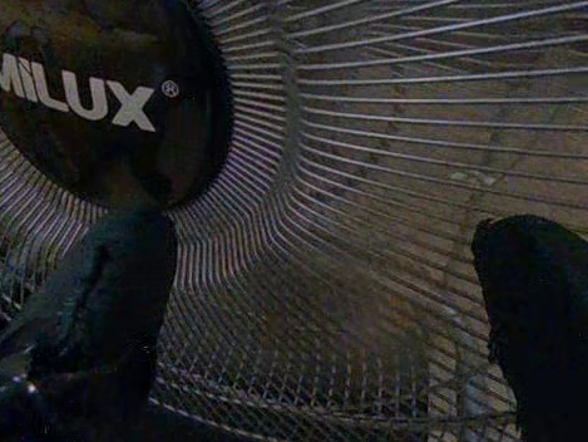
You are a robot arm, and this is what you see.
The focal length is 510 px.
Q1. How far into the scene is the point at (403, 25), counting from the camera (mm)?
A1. Close to 114 millimeters.

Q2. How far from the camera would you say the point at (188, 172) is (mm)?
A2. The camera is 145 millimeters from the point at (188, 172).

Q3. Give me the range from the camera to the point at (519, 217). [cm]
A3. Depth: 8.9 centimeters.

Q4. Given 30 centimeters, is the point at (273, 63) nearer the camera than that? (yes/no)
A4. yes

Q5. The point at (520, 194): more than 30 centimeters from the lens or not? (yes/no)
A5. no

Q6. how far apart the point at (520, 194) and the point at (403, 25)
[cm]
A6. approx 4.9 centimeters

